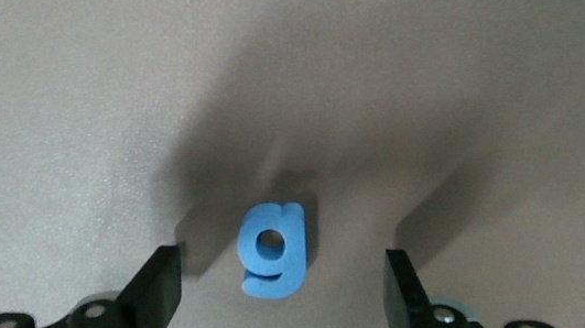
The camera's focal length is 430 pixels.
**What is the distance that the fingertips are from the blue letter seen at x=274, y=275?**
0.015 m

